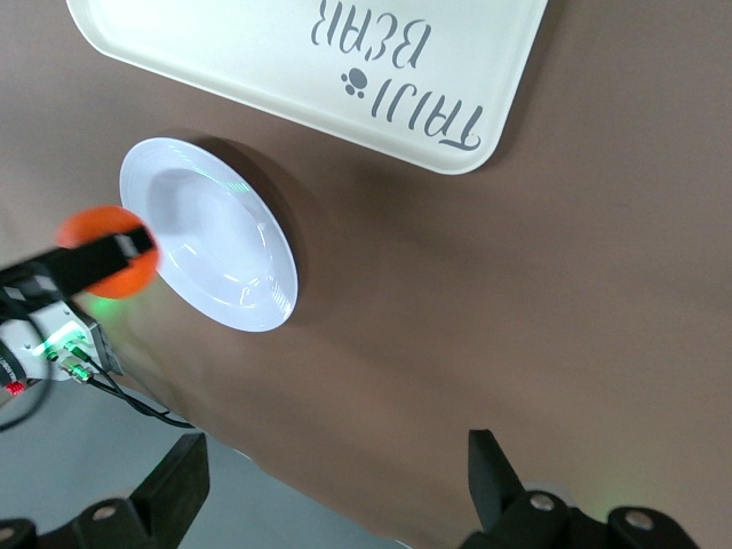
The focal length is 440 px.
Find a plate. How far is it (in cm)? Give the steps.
Location: (223, 240)
Edge pixels: (159, 138), (263, 331)
Span in the image = sqrt((263 - 159)^2 + (331 - 138)^2) = 219 px
Real span ≈ 21.3 cm
Distance from the camera = focal length * real span / span in the image = 440 * 21.3 / 219 = 42.8 cm
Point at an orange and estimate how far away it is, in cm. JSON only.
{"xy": [140, 272], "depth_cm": 34.1}
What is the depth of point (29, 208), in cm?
66.1
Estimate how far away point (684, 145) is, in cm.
24.2
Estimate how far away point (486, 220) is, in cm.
32.4
